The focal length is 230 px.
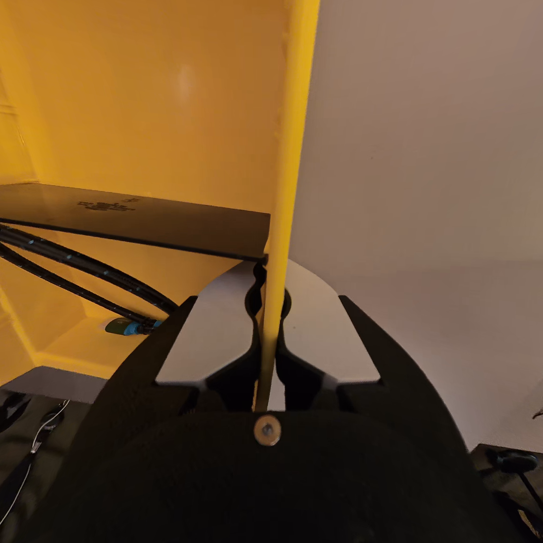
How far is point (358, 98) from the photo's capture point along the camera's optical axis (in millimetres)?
132

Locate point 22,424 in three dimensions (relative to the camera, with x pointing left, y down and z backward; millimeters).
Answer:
(472, 289, -431)

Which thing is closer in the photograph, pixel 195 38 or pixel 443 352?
pixel 195 38

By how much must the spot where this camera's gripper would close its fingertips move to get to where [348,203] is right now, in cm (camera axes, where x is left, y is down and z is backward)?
(-5.6, -4.1, -1.6)

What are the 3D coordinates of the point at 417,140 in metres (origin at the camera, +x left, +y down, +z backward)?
(-0.088, -0.079, -0.138)

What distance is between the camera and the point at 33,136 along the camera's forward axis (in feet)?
0.518

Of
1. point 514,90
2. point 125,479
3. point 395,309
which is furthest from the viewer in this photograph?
point 395,309

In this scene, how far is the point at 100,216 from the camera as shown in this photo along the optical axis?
12.3 centimetres

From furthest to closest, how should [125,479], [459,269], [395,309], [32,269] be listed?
[395,309], [459,269], [32,269], [125,479]

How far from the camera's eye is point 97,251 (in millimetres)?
190

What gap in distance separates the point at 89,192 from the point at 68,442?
490 mm

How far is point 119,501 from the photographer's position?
4.1cm

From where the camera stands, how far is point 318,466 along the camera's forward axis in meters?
0.045

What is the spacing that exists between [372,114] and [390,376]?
0.143m

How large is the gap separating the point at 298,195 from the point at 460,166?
101 millimetres

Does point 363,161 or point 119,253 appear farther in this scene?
point 119,253

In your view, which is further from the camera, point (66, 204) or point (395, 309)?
point (395, 309)

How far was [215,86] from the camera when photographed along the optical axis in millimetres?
135

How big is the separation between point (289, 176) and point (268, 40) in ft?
0.364

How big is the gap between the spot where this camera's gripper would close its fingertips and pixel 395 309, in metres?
0.128

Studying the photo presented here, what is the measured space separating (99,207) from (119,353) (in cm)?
12.9

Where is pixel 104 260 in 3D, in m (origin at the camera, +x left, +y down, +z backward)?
(0.141, -0.009, -0.192)

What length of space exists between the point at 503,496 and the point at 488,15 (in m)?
2.751

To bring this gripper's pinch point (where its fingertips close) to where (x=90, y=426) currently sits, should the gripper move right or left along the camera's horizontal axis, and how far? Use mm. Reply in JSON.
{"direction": "left", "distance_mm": 42}

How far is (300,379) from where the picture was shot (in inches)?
2.76

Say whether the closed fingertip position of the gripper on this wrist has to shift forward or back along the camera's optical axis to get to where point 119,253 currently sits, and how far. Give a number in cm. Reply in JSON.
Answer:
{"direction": "forward", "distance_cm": 4.3}

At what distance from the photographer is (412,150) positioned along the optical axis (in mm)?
140
